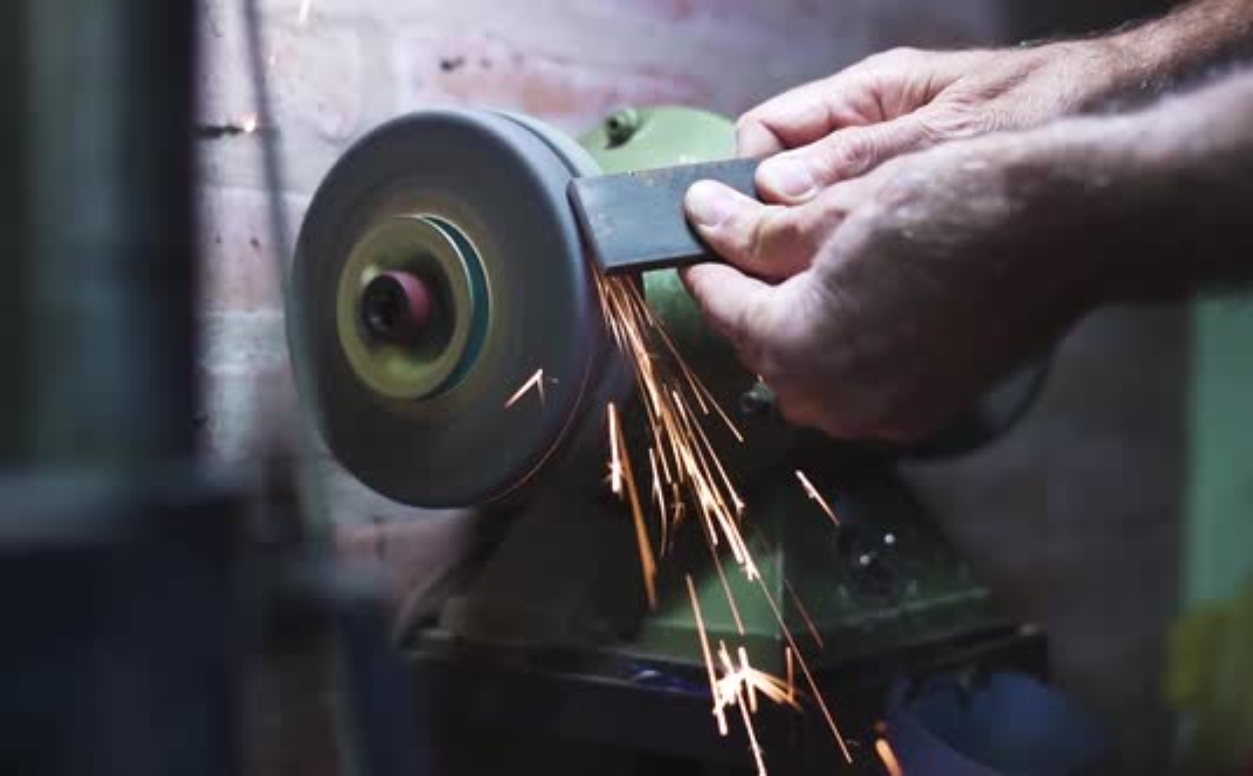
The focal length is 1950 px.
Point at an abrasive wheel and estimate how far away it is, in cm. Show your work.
Pixel: (447, 307)
Edges: (442, 503), (452, 111)
Span in the image = √((452 - 442)² + (503 - 111)²) = 392 px
Real span ≈ 18.5 cm
Distance = focal length × real span / span in the image = 1950 × 18.5 / 392 = 92.0 cm
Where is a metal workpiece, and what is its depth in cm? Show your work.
Pixel: (651, 213)
Edges: (587, 234), (753, 181)
Span in the image = √((753 - 587)² + (234 - 181)²) = 174 px
Real span ≈ 7.9 cm
Distance = focal length × real span / span in the image = 1950 × 7.9 / 174 = 88.5 cm
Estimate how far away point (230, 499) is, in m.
0.65
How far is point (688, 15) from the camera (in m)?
1.34
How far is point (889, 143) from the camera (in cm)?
96.7
